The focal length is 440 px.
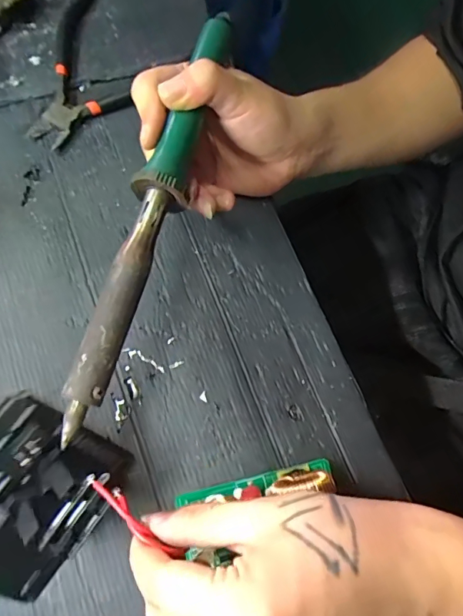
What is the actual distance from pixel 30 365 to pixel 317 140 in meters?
0.250

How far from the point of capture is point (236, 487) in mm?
262

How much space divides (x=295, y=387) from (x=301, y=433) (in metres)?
0.030

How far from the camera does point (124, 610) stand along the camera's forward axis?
257 millimetres

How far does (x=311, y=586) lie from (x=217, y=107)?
247mm

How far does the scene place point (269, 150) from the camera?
0.966 ft

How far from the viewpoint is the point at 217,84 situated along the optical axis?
251 millimetres

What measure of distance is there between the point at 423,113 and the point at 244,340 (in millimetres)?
246

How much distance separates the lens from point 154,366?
0.300 m

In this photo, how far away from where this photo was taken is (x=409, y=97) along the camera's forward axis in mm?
358

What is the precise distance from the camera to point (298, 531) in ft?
0.593

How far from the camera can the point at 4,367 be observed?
29.6 centimetres

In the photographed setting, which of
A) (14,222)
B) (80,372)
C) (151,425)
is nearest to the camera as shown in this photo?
(80,372)

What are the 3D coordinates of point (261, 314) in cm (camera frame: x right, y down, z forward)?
(2.1, 0.5, 30.9)

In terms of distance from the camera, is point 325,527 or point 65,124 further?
point 65,124

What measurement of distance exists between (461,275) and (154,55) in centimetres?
31.7

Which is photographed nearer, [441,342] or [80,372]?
[80,372]

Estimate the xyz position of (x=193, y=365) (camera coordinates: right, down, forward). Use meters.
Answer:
(-0.026, 0.039, 0.299)

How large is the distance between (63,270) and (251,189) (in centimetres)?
14.9

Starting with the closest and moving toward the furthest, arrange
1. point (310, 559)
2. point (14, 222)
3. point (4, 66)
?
point (310, 559)
point (14, 222)
point (4, 66)

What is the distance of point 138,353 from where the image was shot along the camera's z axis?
0.303 meters

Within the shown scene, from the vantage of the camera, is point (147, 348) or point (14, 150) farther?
point (14, 150)

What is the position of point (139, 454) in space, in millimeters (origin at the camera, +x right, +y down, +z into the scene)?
(-58, 93, 281)
